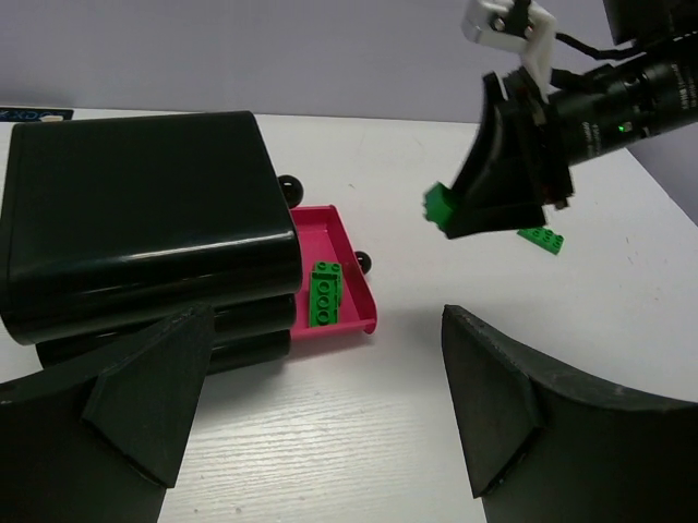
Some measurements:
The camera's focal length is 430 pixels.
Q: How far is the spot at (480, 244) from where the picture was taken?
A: ~23.6 inches
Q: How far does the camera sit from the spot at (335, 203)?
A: ~23.6 inches
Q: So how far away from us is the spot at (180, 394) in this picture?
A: ~4.8 inches
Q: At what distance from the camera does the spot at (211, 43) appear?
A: ~23.3 inches
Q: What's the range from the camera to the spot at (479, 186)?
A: ~12.9 inches
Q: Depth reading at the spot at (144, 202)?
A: ~12.0 inches
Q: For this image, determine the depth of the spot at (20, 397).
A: ~2.7 inches
